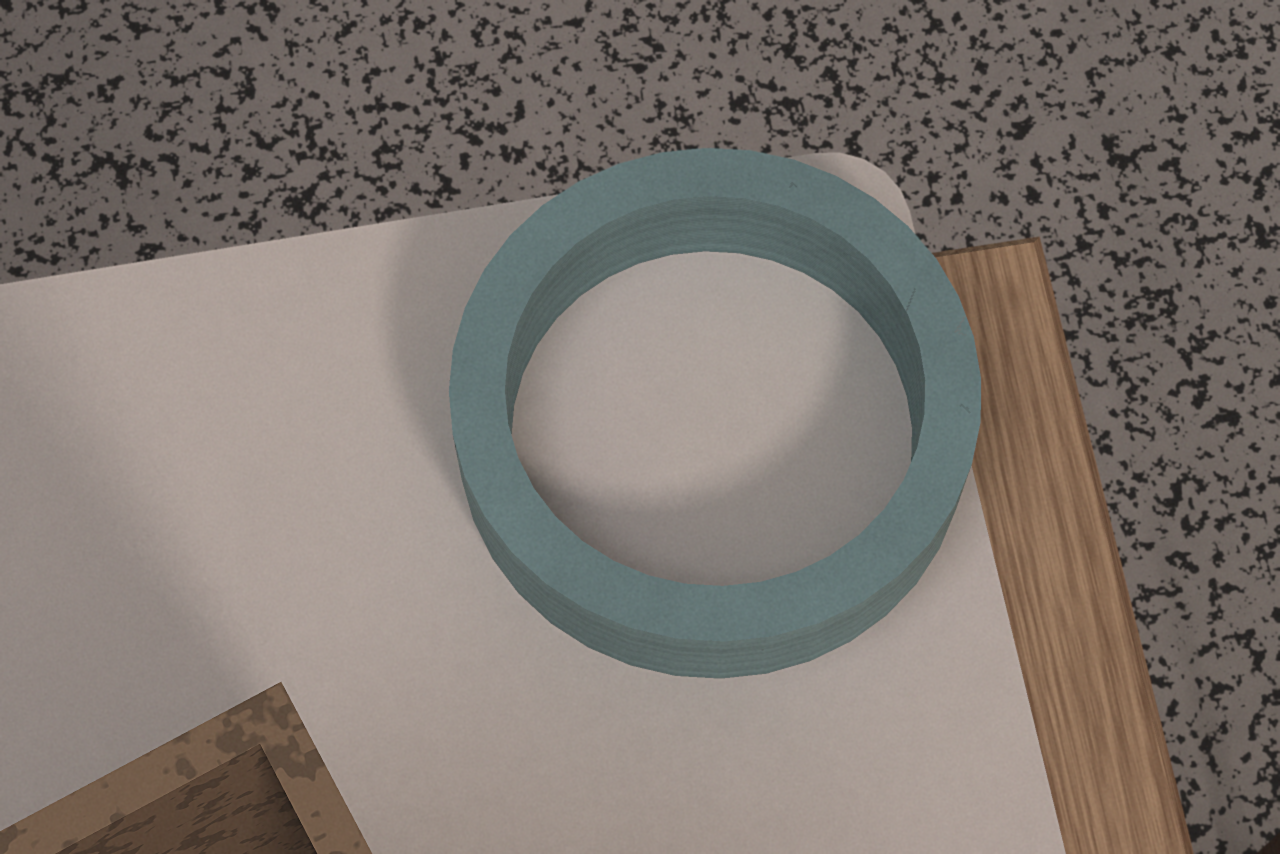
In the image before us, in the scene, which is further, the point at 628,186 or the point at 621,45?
the point at 621,45

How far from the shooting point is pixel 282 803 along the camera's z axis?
302 mm

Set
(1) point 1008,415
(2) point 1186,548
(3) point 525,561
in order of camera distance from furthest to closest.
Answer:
(2) point 1186,548, (1) point 1008,415, (3) point 525,561

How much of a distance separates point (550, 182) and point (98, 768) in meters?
1.084

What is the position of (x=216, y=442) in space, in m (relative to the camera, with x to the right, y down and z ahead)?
(-0.080, 0.003, 0.472)

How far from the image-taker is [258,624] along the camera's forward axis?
45.9 cm

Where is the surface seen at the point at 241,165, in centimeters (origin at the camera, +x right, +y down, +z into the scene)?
(-24.2, -15.9, 151.6)

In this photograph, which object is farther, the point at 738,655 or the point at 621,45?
the point at 621,45

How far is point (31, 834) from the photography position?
274 mm

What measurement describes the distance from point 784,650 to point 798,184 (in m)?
0.088

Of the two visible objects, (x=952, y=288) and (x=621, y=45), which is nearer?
(x=952, y=288)

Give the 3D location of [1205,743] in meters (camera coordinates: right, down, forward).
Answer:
(0.314, 0.176, 1.385)

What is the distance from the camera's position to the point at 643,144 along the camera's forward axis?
1521 mm

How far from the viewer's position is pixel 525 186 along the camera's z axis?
1511 millimetres

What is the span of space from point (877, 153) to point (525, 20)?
23.5 cm

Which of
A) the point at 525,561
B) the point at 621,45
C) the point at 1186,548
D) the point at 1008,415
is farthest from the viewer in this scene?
the point at 621,45

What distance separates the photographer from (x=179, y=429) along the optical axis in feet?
1.553

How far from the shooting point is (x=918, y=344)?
0.454 meters

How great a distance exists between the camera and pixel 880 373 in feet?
1.566

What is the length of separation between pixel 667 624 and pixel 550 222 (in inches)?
3.17

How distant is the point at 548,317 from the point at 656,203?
0.032 metres

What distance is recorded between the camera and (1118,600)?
46.1 cm

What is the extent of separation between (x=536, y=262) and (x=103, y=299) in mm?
88
